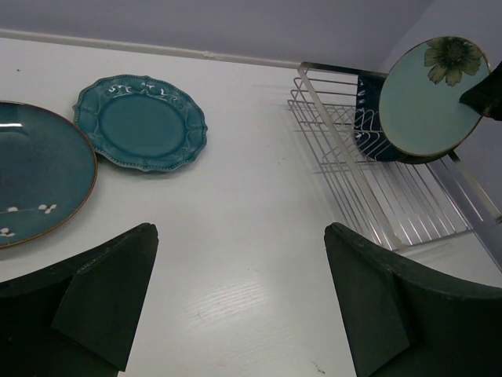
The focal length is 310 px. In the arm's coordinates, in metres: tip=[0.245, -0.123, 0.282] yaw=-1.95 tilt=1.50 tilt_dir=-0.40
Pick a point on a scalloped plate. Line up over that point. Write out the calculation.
Scalloped plate: at (140, 122)
Going straight down, the gripper lands at: (165, 332)
Gap right in the image ≈ -0.092 m
Gap up in the image ≈ 0.309 m
Image right, in the arm's axes = (cos(yaw), sin(yaw)) = (cos(-1.95), sin(-1.95)) = (-0.370, -0.929)
Image up, in the arm's axes = (-sin(yaw), cos(yaw)) = (0.929, -0.370)
Move = gap right * image right + gap up * image up = -0.092 * (-0.370, -0.929) + 0.309 * (0.929, -0.370) = (0.321, -0.029) m
Target = tip + move = (0.245, -0.123) + (0.321, -0.029) = (0.566, -0.152) m
Distance to move = sqrt(0.321^2 + (-0.029)^2) = 0.322 m
Already lined up (within 0.02 m)? 0.322 >= 0.02, so no
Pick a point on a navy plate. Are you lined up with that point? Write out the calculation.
Navy plate: at (48, 157)
Going straight down, the gripper lands at: (165, 332)
Gap right in the image ≈ -0.189 m
Gap up in the image ≈ 0.199 m
Image right, in the arm's axes = (cos(yaw), sin(yaw)) = (cos(-1.95), sin(-1.95)) = (-0.370, -0.929)
Image up, in the arm's axes = (-sin(yaw), cos(yaw)) = (0.929, -0.370)
Move = gap right * image right + gap up * image up = -0.189 * (-0.370, -0.929) + 0.199 * (0.929, -0.370) = (0.255, 0.102) m
Target = tip + move = (0.245, -0.123) + (0.255, 0.102) = (0.500, -0.021) m
Distance to move = sqrt(0.255^2 + 0.102^2) = 0.275 m
Lined up (within 0.02 m)? 0.275 >= 0.02, so no
